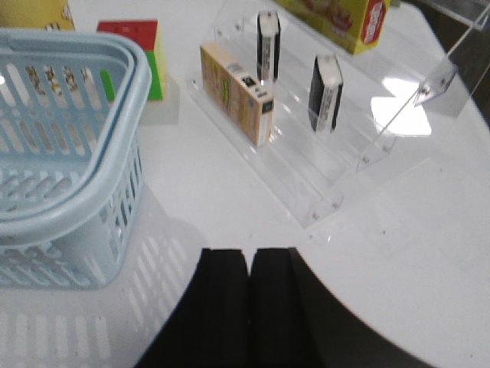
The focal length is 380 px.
**What's the span of the tissue along its longest direction (meters)?**
0.083 m

**Between the tan box located at 238,95 and the yellow box located at 344,18, which is further from where the shot was taken?**
the tan box

**The tissue or the coloured cube, farther from camera?**
the coloured cube

